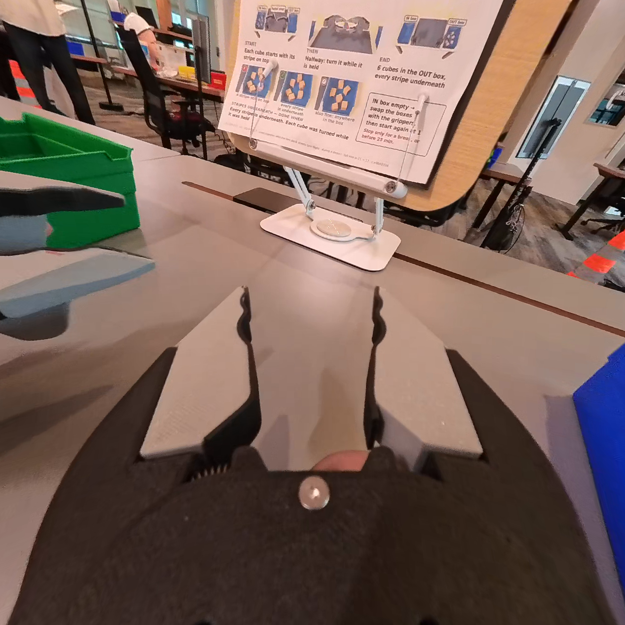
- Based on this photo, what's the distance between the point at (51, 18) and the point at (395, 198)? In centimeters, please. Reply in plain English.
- A straight line from the point at (51, 18) to the point at (395, 198) would be 417.7 centimeters long.
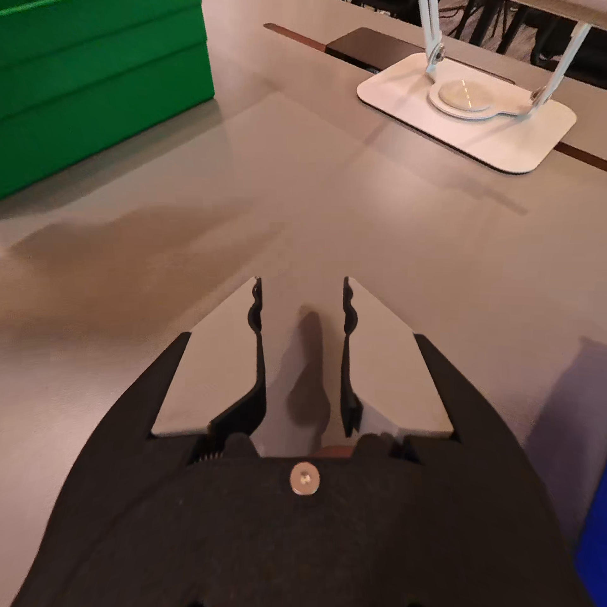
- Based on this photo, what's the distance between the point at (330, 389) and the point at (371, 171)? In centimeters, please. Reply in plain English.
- A straight line from the point at (330, 389) to the point at (371, 171) would be 21.9 centimeters long.
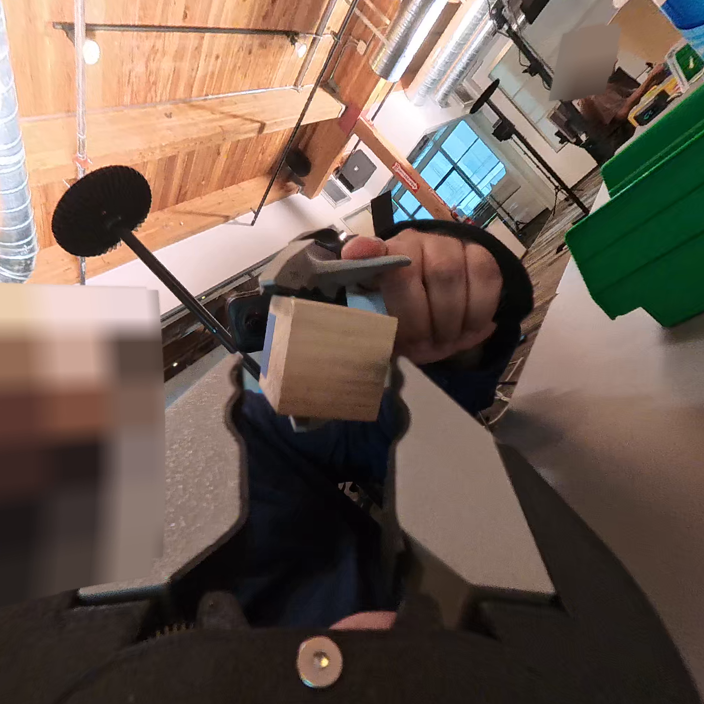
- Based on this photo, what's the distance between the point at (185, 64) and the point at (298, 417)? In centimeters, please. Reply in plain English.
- A straight line from the point at (185, 64) to the point at (298, 417) would be 413.9 centimeters long.
